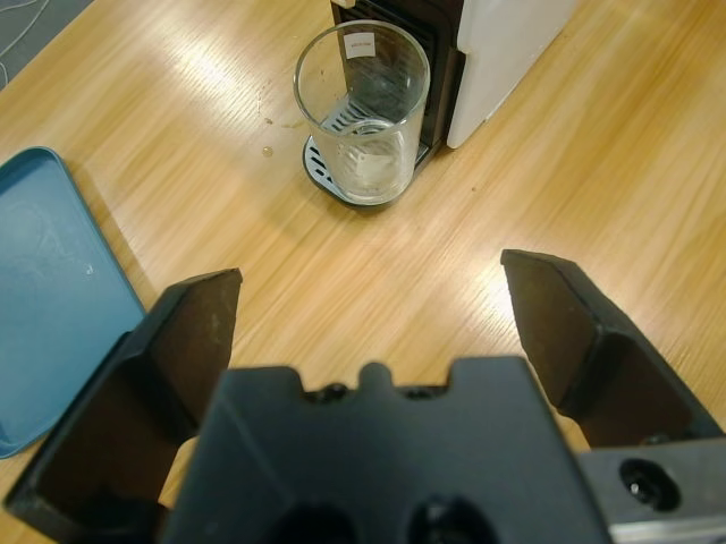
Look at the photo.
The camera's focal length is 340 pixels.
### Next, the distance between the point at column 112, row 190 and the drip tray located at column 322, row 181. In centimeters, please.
The direct distance between the point at column 112, row 190 and the drip tray located at column 322, row 181 works out to 19.5 centimeters.

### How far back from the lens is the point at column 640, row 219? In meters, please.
In this image, the depth of the point at column 640, row 219 is roughly 0.262 meters.

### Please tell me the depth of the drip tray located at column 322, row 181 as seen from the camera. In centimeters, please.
The drip tray located at column 322, row 181 sits 25.8 centimeters from the camera.

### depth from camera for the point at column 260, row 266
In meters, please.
Looking through the camera, the point at column 260, row 266 is about 0.275 meters away.

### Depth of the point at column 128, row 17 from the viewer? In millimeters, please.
The point at column 128, row 17 lies at roughly 333 millimeters from the camera.

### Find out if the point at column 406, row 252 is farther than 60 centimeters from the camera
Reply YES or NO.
NO

